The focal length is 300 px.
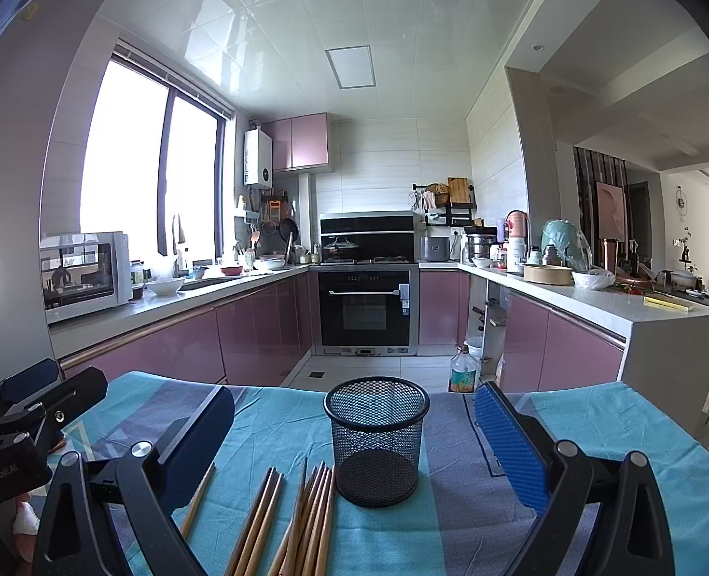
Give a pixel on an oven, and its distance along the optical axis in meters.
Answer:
(366, 309), 2.410 meters

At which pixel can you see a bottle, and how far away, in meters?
(462, 372), 1.648 meters

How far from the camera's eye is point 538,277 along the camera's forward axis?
96.1 cm

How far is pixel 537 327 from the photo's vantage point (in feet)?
3.037

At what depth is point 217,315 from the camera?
1.113 m

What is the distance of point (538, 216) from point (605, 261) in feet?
6.377

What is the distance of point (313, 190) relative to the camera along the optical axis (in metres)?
2.845

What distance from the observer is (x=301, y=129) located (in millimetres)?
2531

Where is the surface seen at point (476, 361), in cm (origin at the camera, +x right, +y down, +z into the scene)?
(76.7, 45.0, 170.7)

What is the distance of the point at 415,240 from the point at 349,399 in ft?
8.451

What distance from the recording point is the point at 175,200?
1.723 meters

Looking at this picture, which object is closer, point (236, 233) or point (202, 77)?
point (202, 77)

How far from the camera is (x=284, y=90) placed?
1996 millimetres

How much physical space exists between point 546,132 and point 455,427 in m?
1.963

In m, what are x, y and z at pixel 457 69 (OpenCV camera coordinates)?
(0.756, -1.637, 1.657)

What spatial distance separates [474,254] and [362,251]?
1043 mm

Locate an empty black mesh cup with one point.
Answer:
(376, 442)

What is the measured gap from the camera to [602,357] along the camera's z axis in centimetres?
51.7

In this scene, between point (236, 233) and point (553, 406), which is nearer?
point (553, 406)

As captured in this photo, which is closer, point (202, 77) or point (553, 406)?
point (553, 406)
